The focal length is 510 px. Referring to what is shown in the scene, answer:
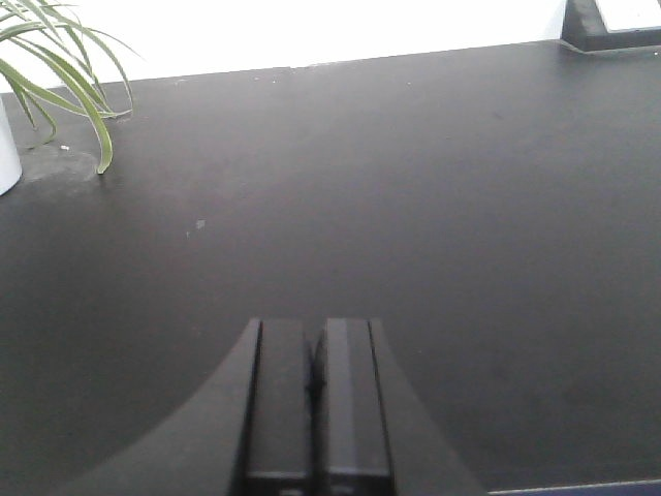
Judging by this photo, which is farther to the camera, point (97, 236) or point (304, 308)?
point (97, 236)

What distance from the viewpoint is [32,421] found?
0.919 ft

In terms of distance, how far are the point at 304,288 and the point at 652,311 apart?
0.216 m

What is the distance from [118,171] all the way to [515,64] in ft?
1.839

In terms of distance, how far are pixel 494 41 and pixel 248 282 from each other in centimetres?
71.9

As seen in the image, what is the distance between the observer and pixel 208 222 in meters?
0.451

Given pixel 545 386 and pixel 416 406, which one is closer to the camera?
pixel 416 406

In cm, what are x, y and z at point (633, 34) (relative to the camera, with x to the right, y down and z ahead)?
(45.0, -27.2, 73.2)

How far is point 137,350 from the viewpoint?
1.051ft

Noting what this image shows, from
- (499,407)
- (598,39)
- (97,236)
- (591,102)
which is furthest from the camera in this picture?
(598,39)

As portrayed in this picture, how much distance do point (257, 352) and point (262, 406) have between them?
14 mm

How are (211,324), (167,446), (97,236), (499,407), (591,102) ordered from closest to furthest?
(167,446) < (499,407) < (211,324) < (97,236) < (591,102)

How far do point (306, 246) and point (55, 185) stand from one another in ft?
1.014

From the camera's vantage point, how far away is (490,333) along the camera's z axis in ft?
1.000

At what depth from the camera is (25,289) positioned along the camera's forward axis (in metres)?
0.388

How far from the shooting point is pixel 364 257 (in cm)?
38.2

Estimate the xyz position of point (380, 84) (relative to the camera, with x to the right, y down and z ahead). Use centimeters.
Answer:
(8.8, -20.1, 72.8)

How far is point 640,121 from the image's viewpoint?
21.03 inches

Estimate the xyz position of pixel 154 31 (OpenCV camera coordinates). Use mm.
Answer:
(-271, -320, 848)

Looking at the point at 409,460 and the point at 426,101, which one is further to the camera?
the point at 426,101

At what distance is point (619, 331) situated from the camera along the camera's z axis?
297 mm

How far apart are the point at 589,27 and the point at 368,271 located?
60.9cm

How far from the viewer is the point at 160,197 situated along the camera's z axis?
1.636 ft
